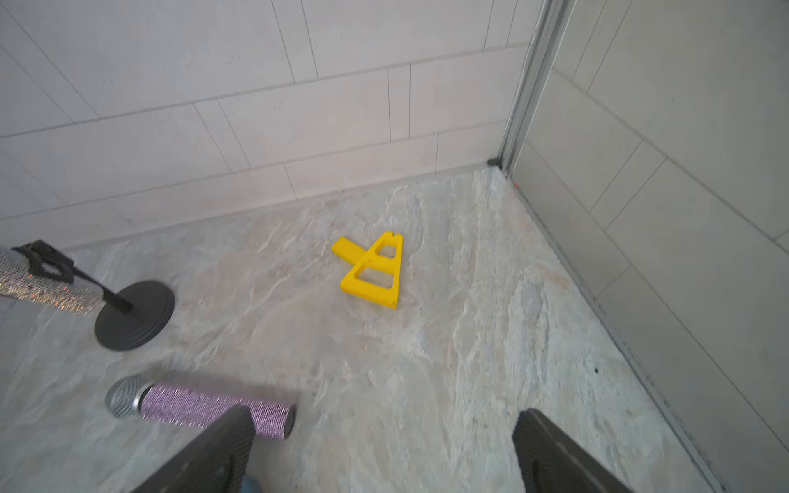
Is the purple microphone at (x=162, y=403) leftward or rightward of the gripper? Looks like left.
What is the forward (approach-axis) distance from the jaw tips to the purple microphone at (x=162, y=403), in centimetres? Close to 18.7 cm.
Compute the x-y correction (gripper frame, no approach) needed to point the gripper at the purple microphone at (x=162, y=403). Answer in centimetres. You'd move 30.0 cm to the left and 23.7 cm down.
